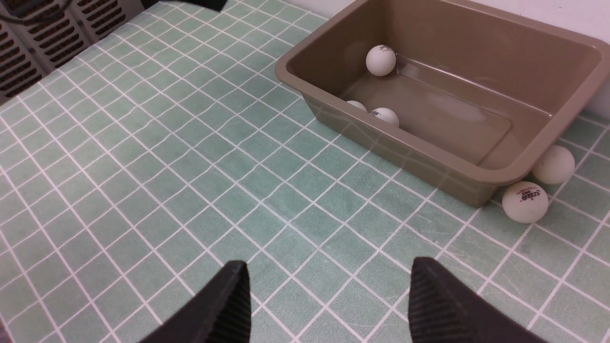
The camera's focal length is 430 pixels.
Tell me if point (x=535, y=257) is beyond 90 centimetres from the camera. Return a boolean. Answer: false
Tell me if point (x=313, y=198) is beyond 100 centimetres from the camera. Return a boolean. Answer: false
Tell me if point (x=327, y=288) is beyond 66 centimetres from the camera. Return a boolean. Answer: false
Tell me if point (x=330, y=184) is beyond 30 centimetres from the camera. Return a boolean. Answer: true
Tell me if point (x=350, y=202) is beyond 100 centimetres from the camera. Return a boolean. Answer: false
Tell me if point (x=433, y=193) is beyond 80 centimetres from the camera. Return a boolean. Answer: false
